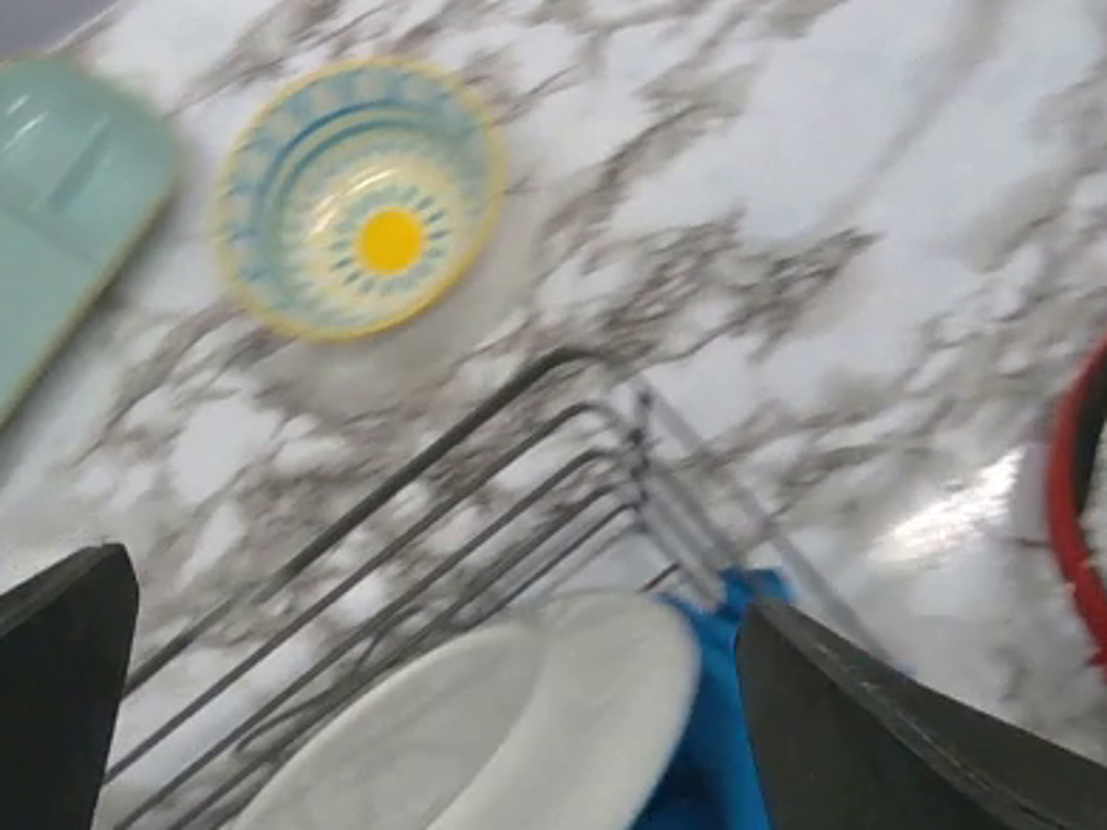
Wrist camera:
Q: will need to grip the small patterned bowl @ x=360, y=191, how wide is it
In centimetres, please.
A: Probably around 13 cm.
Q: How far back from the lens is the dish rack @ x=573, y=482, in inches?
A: It's about 18 in away.
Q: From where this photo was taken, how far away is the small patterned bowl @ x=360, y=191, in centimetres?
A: 49 cm.
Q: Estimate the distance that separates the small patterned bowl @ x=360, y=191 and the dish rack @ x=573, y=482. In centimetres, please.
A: My estimate is 16 cm.
